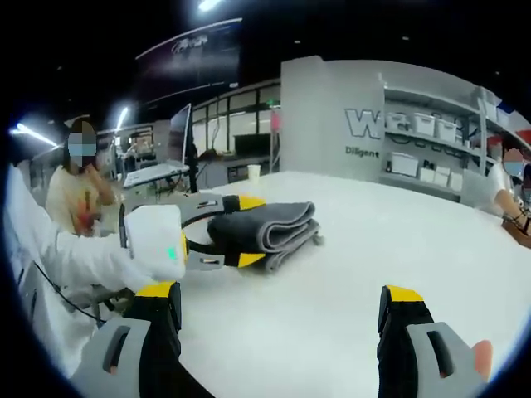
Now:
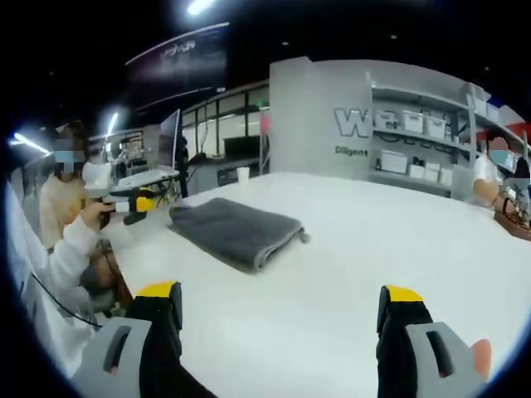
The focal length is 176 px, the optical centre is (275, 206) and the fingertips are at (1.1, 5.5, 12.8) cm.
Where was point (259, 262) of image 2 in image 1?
[271, 264]
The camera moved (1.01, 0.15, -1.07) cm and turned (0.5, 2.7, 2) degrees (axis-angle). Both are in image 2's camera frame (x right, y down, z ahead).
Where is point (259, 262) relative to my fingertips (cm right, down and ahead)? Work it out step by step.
Match in image 1: (271, 264)
Lens distortion: small
Corrected for the turn = (271, 264) rotated by (-0.5, -2.7, -2) degrees = (265, 266)
Shift in x = 265 - 259 = 6 px, too small to triangulate
Depth by eye ≈ 27.7 cm
Right of the camera ≈ -2.6 cm
Down from the camera ≈ 9.1 cm
Offset = (right, down, depth) - fingertips = (-2.6, 9.1, 27.7) - (1.1, 5.5, 12.8) = (-3.7, 3.6, 14.9) cm
Between the fingers? no
